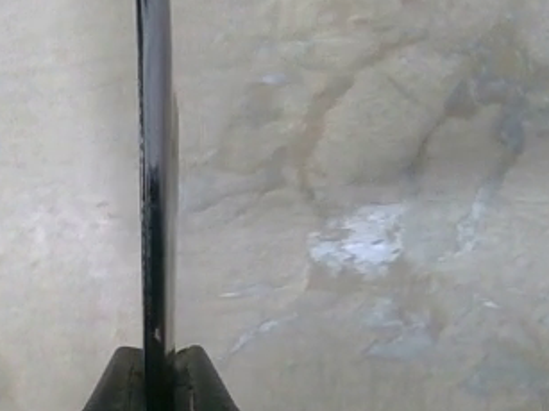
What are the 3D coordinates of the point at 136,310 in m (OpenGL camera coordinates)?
(-0.039, -0.029, -0.210)

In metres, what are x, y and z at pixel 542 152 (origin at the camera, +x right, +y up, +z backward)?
(0.061, 0.012, -0.190)

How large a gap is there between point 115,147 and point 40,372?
0.075 m

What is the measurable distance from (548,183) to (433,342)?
4.9 cm

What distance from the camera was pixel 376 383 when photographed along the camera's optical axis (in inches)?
8.45

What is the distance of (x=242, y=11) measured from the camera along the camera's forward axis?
0.598ft

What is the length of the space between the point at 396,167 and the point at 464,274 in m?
0.034

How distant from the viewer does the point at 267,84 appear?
188 millimetres

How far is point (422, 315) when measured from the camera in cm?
20.6

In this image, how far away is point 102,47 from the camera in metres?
0.186

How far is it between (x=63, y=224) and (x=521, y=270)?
0.387 feet

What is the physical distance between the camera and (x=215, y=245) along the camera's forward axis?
202 millimetres

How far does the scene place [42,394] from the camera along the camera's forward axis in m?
0.222

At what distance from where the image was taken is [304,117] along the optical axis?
0.622 feet

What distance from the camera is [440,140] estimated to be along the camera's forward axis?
0.625 feet

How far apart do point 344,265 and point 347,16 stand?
0.201 ft

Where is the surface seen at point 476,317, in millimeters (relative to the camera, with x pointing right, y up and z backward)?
(51, -29, -206)
